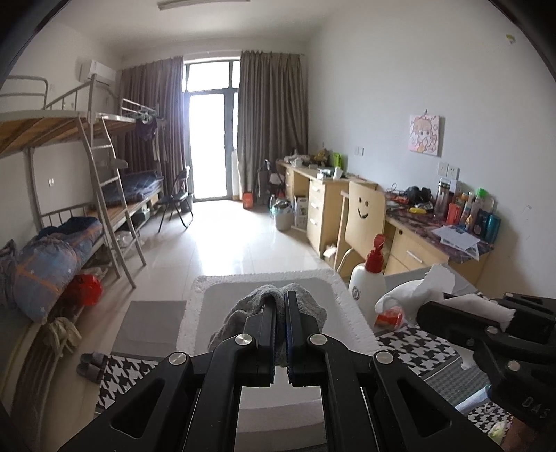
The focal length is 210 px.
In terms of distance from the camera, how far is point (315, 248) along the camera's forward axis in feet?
6.873

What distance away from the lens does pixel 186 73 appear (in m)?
2.540

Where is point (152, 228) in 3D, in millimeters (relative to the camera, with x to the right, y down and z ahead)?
(-1731, -180, 2536)

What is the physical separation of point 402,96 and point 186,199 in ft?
9.691

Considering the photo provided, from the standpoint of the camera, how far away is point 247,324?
0.287 ft

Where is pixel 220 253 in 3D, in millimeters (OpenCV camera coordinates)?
(-581, 116, 2060)

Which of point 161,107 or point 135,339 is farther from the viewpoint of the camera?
point 161,107

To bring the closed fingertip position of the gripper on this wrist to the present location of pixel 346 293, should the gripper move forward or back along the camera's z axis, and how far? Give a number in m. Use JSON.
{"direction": "forward", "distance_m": 0.089}

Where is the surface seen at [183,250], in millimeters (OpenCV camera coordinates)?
(-1001, 90, 2077)

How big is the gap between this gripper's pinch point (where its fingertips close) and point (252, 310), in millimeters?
27

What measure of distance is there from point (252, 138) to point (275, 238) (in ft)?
6.163

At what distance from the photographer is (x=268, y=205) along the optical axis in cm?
323.0

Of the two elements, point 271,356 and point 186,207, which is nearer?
point 271,356

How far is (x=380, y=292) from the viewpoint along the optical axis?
0.284 m

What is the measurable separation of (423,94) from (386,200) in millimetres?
1028

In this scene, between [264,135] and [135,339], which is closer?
[135,339]

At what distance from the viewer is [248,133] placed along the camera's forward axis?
3.153 meters

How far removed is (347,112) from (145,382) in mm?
2673

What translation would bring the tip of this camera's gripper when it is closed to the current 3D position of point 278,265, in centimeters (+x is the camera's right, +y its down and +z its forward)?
(-1.4, 17.7, 178.9)

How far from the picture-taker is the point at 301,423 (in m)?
0.100

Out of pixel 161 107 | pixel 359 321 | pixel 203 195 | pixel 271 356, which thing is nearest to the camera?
pixel 271 356

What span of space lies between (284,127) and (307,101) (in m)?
0.644

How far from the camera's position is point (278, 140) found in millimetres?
3324

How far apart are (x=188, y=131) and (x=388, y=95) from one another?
301.0cm

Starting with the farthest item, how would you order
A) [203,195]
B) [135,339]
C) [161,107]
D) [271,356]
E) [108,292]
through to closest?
[203,195], [161,107], [108,292], [135,339], [271,356]

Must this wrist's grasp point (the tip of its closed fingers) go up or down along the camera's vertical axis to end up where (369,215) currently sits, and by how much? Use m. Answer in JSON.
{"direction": "up", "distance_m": 0.183}

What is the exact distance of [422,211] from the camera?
1012mm
